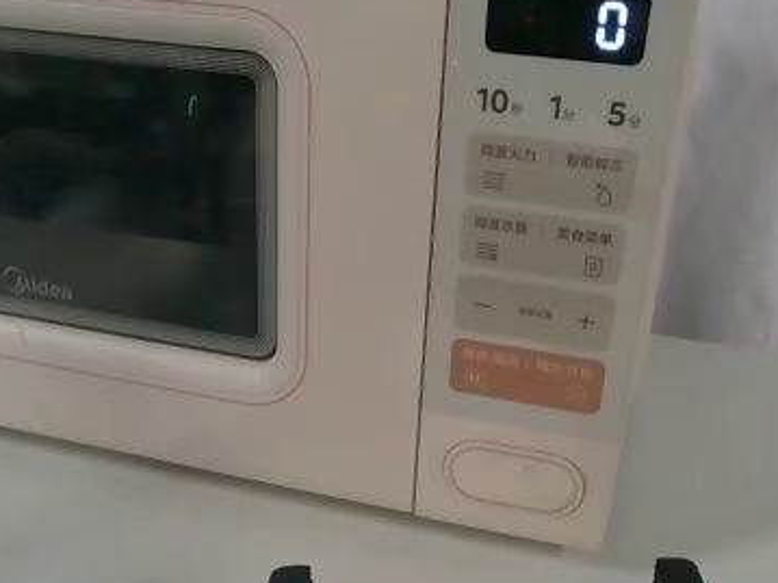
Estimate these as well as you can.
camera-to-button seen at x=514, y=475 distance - 34 cm.
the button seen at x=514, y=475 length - 6 cm.
